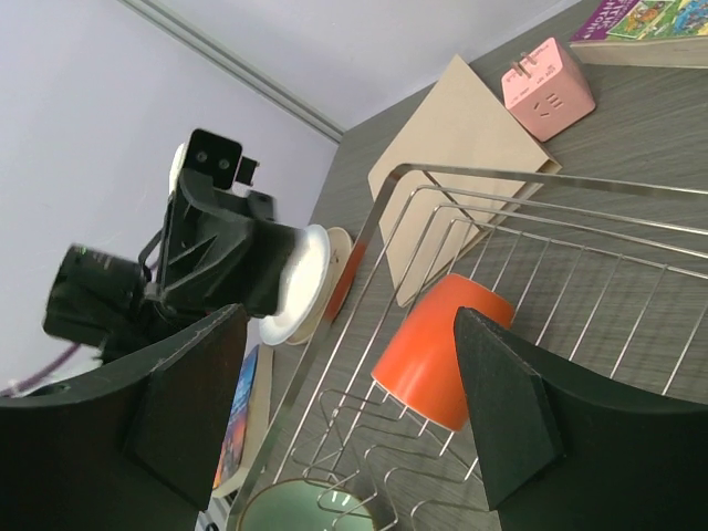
Considering the smooth orange cup and the mid-desk dish rack at pixel (x=605, y=284), which is closer to the gripper's fingertip position?
the smooth orange cup
Answer with one object name: which is closer to the gripper's fingertips, the mint-green bowl at pixel (x=283, y=508) or the book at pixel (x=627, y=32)?
the mint-green bowl
